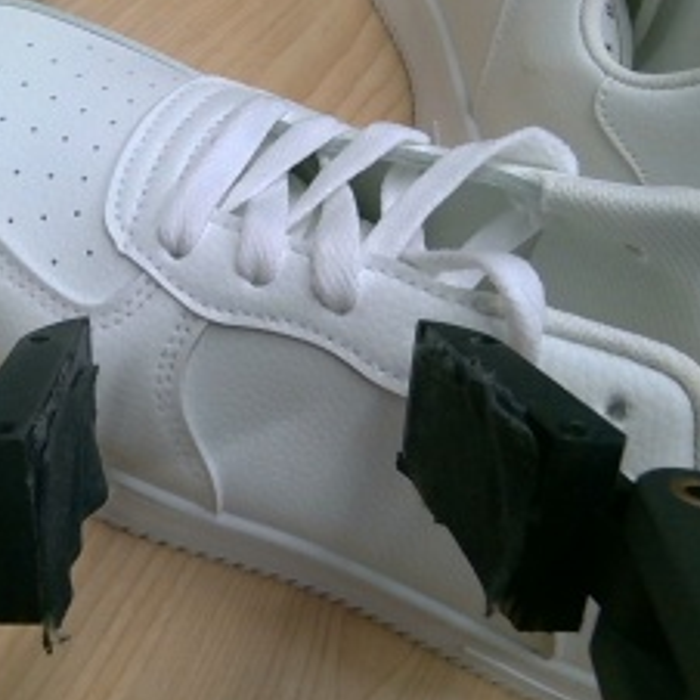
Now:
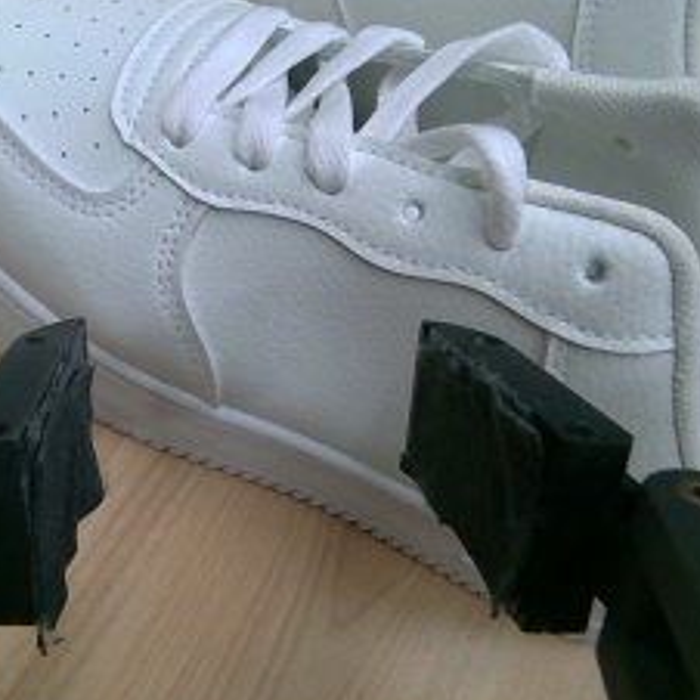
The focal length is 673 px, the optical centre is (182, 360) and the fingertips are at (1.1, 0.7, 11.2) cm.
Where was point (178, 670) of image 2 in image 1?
out of view
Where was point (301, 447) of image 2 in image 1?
[304, 551]
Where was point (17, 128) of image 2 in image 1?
[3, 233]
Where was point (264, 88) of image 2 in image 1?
[265, 190]
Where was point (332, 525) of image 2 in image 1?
[332, 612]
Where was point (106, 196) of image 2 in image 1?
[101, 308]
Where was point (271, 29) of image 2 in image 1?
[270, 123]
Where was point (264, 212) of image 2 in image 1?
[268, 329]
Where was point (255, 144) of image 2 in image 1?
[258, 258]
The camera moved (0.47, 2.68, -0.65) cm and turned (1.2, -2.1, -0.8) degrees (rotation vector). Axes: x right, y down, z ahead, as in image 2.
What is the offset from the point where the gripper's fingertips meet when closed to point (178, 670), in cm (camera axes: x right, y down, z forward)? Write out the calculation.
Same point in image 1: out of view, so can't triangulate
Depth by eye ≈ 15.7 cm
Right of the camera = (x - centre x) · depth / focal length = (178 - 182) · 15.7 / 673 = -0.1 cm
Down from the camera = (y - centre y) · depth / focal length = (670 - 360) · 15.7 / 673 = 7.2 cm
From the fingertips = (right, down, depth) - fingertips = (-0.1, 7.2, 15.7) - (1.1, 0.7, 11.2) = (-1.2, 6.5, 4.5) cm
Between the fingers? no
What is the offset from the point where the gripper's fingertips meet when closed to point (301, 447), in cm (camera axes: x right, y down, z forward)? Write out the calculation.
Same point in image 1: (304, 551)
Lens distortion: small
Corrected for the turn = (304, 551) rotated by (-1.2, 2.1, 0.8) degrees = (328, 570)
Parallax in y = 570 - 447 = 123 px
Pixels from centre = 570 - 360 = 210 px
Depth = (focal length · move down - pixels from centre · move ahead) / parallax = (673 · 2.68 - 210 · (-0.65)) / 123 = (1803.64 - (-136.5)) / 123 = 1940.14 / 123 = 15.8 cm
Right of the camera = (x - centre x) · depth / focal length = (301 - 182) · 15.8 / 673 = 2.8 cm
Down from the camera = (y - centre y) · depth / focal length = (447 - 360) · 15.8 / 673 = 2.0 cm
From the fingertips = (right, down, depth) - fingertips = (2.8, 2.0, 15.8) - (1.1, 0.7, 11.2) = (1.7, 1.3, 4.6) cm
Between the fingers? no
